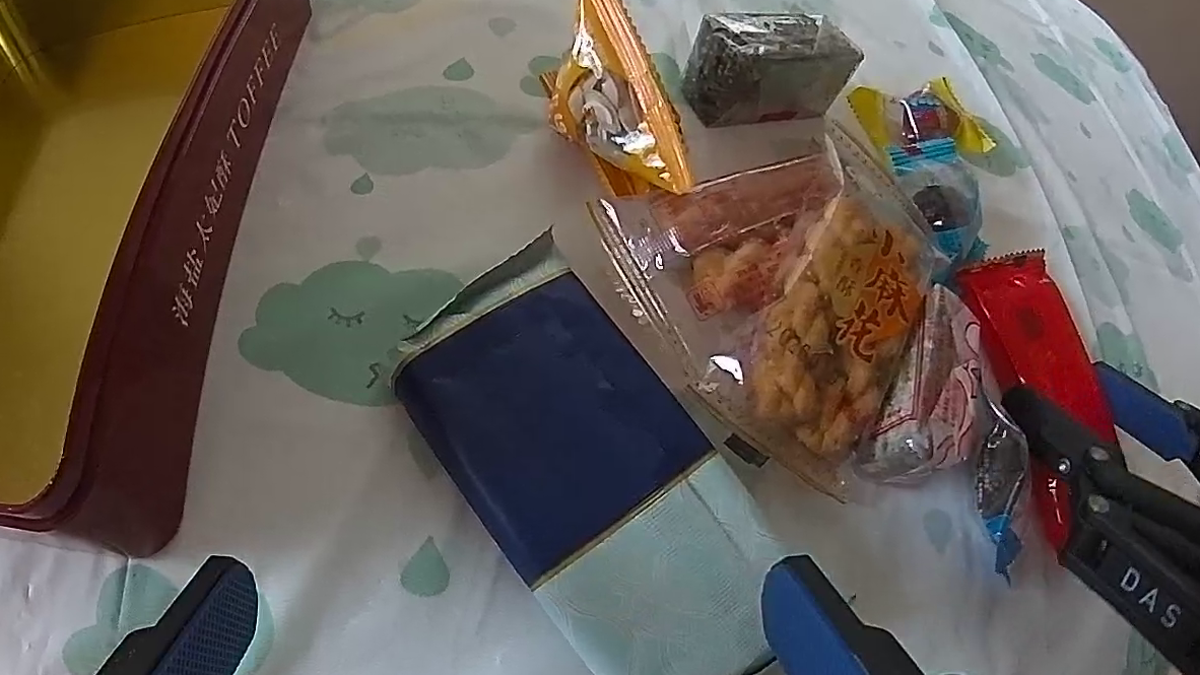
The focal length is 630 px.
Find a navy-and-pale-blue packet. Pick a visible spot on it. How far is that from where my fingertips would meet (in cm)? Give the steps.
Where the fingertips would meet: at (509, 547), depth ≈ 13.1 cm
Navy-and-pale-blue packet: at (642, 544), depth ≈ 13.3 cm
Ahead = object depth - fingertip depth = 13.3 - 13.1 = 0.2 cm
Right of the fingertips ≈ 2.9 cm
Down from the fingertips ≈ 0.0 cm
Total distance = √(ahead² + right² + down²) = √(0.2² + 2.9² + 0.0²) = 2.9 cm
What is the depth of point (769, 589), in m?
0.106
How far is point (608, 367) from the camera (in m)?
0.149
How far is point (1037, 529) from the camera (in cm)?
15.0
